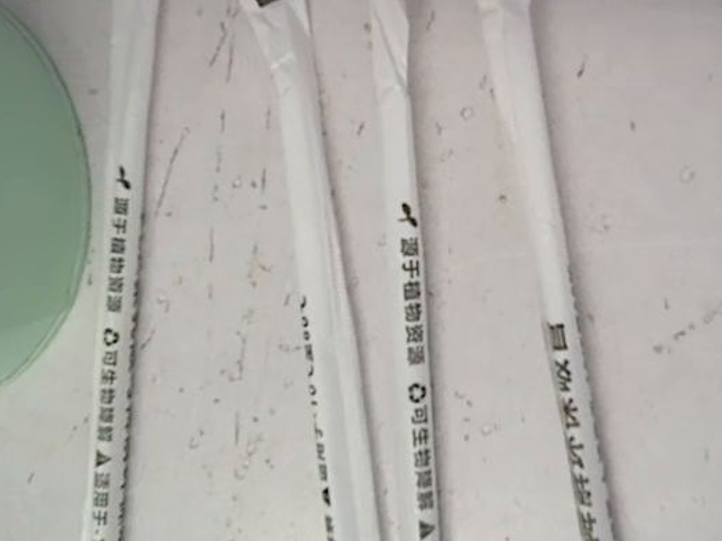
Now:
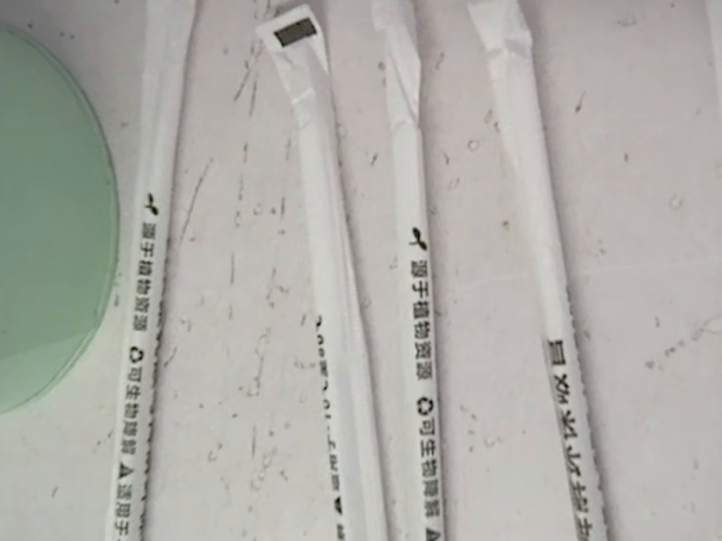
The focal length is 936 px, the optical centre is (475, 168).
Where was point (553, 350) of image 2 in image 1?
[554, 334]
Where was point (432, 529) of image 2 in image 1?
[426, 521]
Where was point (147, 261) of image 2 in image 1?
[120, 238]
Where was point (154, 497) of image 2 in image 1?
[134, 485]
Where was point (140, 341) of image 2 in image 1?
[115, 323]
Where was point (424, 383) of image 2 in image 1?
[416, 368]
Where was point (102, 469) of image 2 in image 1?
[78, 456]
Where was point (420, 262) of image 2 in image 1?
[410, 240]
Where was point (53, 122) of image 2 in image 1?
[15, 90]
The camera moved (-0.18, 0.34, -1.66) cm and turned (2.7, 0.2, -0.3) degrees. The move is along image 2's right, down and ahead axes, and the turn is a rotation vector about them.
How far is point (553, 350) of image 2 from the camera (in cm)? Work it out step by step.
In image 1: (554, 334)
Lens distortion: small, but non-square pixels can throw off triangulation
Estimated depth ≈ 21.1 cm
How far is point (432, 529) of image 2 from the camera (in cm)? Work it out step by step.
In image 1: (426, 521)
Lens distortion: small, but non-square pixels can throw off triangulation
Estimated depth ≈ 22.1 cm
